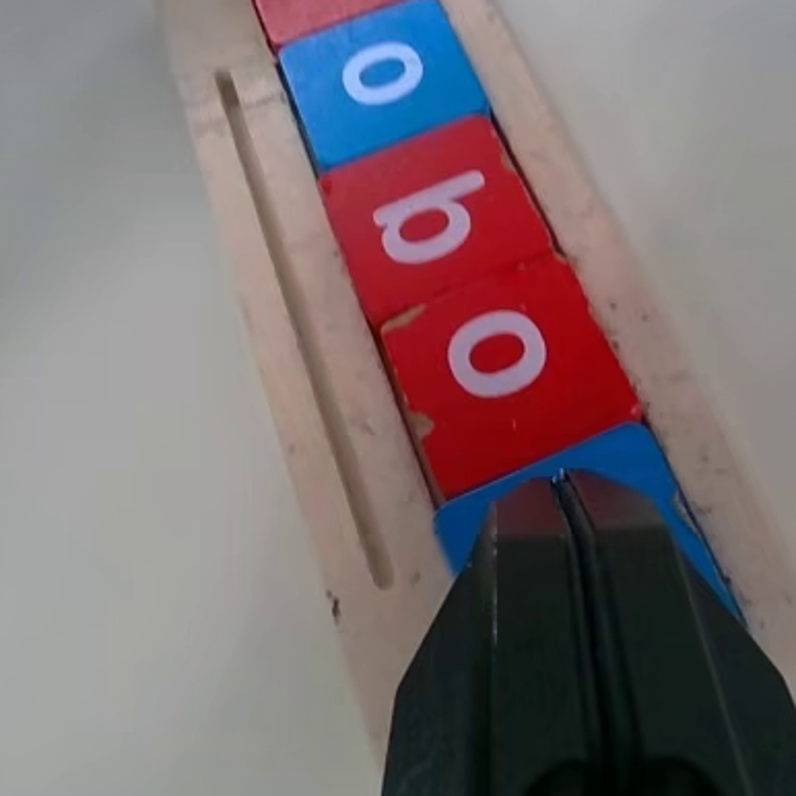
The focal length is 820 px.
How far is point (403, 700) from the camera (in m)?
0.07
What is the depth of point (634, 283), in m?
0.14
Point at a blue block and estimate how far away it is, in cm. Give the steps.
Location: (380, 79)
Endpoints: (296, 110), (462, 50)
Apparent span = √((462 − 296)² + (110 − 50)²) = 177 px
Actual span ≈ 3.3 cm
Depth = focal length × actual span / apparent span = 820 × 3.3 / 177 = 15.3 cm
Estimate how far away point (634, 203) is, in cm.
14.5
